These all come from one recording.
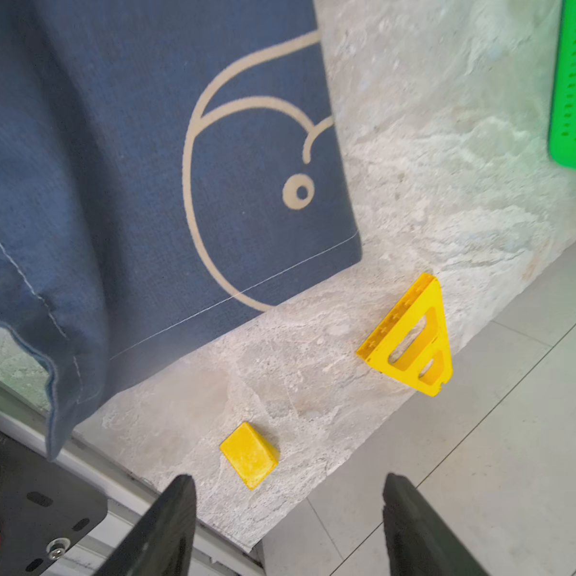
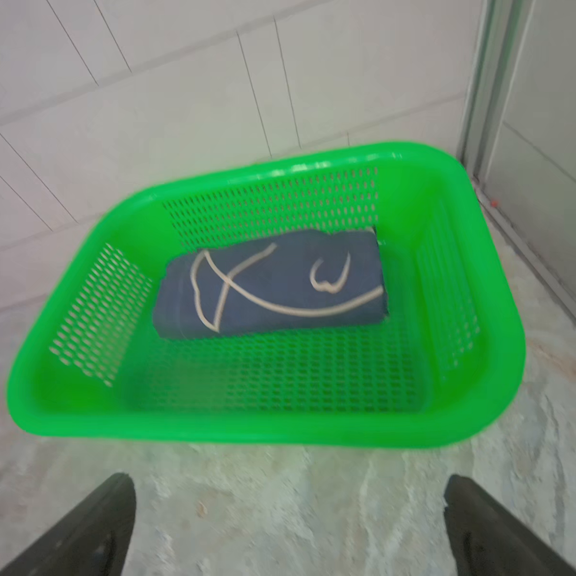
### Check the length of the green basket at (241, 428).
38.4 centimeters.

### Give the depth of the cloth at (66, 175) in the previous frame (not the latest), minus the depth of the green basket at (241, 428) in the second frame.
-6.4 centimeters.

